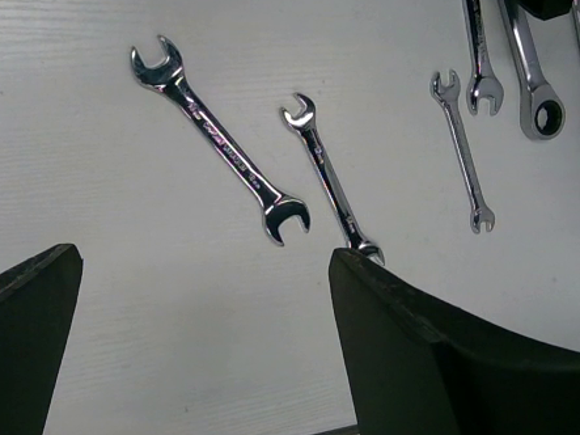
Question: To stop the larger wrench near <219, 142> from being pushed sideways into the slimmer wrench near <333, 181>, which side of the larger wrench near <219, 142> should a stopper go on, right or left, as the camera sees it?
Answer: Right.

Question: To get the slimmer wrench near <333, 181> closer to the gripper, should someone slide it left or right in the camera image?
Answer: Left.

